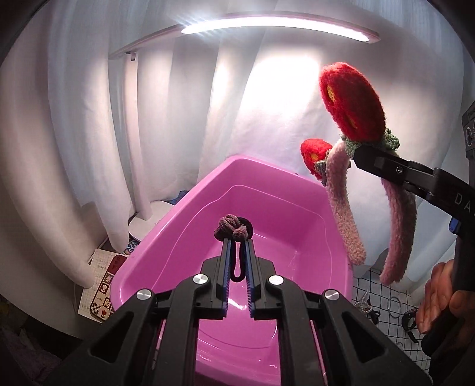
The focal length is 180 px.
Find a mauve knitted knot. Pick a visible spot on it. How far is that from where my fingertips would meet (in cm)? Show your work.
Where the fingertips would meet: pixel (237, 245), depth ≈ 13.1 cm
Mauve knitted knot: pixel (234, 228), depth ≈ 12.4 cm
Forward = object depth - fingertip depth = 12.4 - 13.1 = -0.7 cm
Right of the fingertips ≈ -0.2 cm
Down from the fingertips ≈ -1.4 cm
Distance = √(forward² + right² + down²) = √((-0.7)² + (-0.2)² + (-1.4)²) = 1.6 cm
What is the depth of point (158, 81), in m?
0.257
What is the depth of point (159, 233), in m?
0.206
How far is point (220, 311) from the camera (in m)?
0.065
